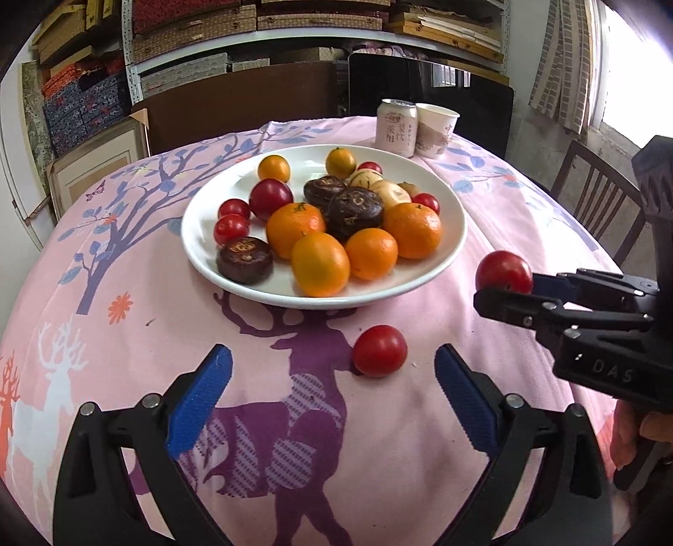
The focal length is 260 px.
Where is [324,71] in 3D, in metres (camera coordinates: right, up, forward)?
(-0.033, 0.848, 0.821)

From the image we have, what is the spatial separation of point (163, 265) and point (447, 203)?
0.27 meters

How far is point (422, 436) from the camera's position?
0.389 ft

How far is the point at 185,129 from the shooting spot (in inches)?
32.00

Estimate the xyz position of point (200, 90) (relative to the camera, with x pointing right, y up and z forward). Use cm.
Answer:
(-53.0, 75.1, 73.5)

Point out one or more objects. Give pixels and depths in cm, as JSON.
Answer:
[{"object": "plate", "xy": [457, 227], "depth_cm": 19.4}, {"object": "small red tomato", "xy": [380, 351], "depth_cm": 13.3}]

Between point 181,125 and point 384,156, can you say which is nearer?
point 384,156

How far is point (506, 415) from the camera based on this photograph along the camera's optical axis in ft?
0.20

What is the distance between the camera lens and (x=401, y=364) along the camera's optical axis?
0.451ft

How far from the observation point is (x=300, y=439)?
0.12 m

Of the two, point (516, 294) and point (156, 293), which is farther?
point (156, 293)

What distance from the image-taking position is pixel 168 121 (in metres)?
0.76

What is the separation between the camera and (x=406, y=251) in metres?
0.18

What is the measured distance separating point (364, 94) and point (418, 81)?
0.26 meters

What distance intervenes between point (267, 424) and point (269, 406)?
11 mm

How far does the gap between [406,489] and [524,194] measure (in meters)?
0.38

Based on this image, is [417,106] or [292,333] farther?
[417,106]

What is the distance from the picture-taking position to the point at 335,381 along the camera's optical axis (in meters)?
0.14
